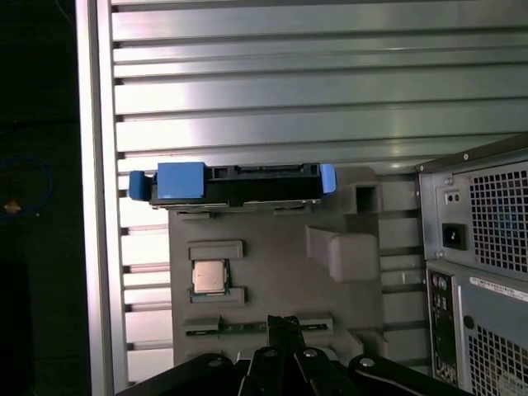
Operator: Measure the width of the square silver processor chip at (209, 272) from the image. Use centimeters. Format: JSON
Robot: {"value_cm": 3.3}
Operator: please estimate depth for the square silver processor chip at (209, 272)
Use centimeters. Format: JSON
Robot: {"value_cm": 32.5}
